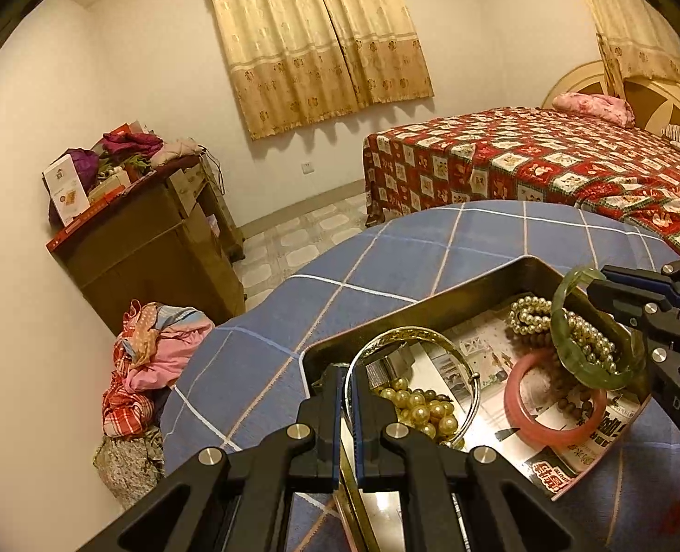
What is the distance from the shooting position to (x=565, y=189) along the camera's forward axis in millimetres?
400

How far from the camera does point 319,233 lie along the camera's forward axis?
6.188ft

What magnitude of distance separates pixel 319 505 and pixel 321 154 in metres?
2.228

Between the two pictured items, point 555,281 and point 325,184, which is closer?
point 555,281

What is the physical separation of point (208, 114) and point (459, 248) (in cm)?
204.7

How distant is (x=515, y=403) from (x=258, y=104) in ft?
6.930

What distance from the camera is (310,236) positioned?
6.173 ft

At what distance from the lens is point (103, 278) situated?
0.849m

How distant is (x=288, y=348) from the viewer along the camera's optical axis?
239mm

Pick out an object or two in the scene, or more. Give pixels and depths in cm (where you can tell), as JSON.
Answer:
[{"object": "wooden cabinet", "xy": [153, 254], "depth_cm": 89.6}, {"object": "bed", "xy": [548, 166], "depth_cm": 46.7}, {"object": "green jade bangle", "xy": [586, 368]}, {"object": "thin metal bangle", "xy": [464, 367]}, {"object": "pearl strand", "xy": [532, 313]}, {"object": "open metal tin", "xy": [515, 268], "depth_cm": 19.8}]

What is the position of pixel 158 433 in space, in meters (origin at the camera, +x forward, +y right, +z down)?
(0.726, -0.632, 0.527)

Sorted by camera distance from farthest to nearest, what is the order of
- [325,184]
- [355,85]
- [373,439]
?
[325,184] > [355,85] > [373,439]

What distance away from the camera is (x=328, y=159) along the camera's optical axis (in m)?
2.109

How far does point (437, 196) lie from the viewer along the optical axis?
917 mm

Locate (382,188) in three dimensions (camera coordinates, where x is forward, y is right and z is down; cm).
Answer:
(138.6, 21.2, -44.4)

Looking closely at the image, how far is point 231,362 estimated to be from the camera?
24.2 cm

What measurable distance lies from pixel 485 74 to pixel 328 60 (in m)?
1.547

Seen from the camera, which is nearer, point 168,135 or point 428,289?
point 428,289
